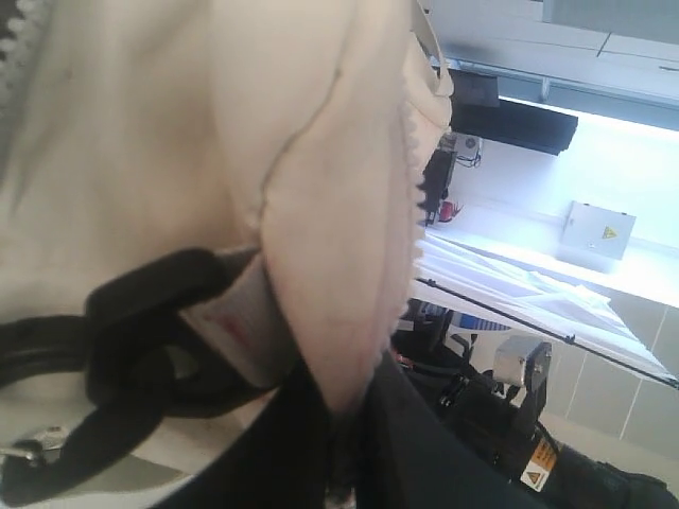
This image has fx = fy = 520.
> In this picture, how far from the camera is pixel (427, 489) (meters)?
0.064
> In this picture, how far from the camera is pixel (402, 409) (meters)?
0.085
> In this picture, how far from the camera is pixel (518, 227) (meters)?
3.581
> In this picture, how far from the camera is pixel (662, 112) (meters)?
3.221
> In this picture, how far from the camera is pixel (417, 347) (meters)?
2.988
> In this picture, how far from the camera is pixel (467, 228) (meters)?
3.685
